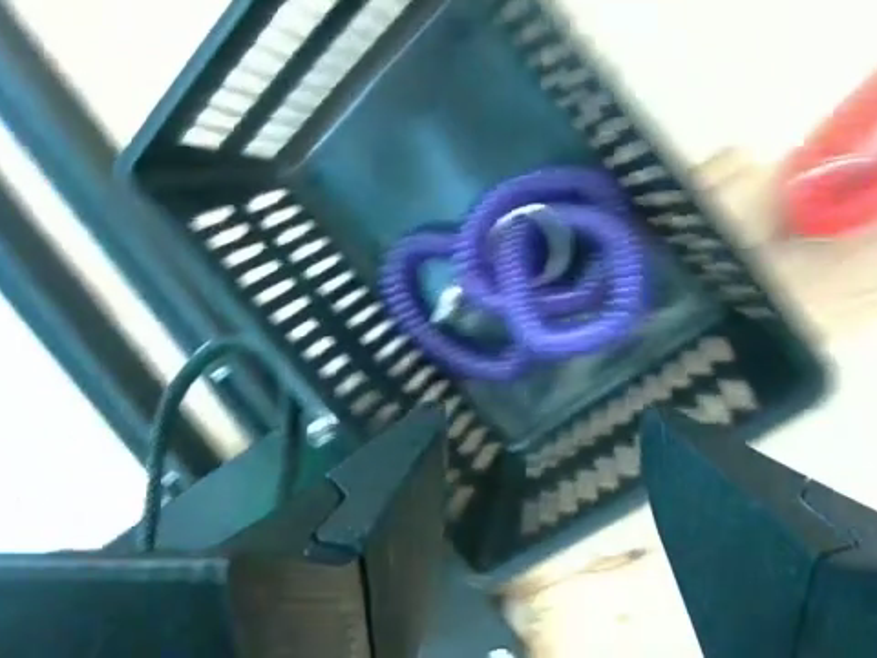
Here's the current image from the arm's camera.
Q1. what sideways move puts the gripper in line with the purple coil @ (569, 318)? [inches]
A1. right: 0.5

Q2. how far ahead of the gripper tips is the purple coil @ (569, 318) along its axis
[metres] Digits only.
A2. 0.068

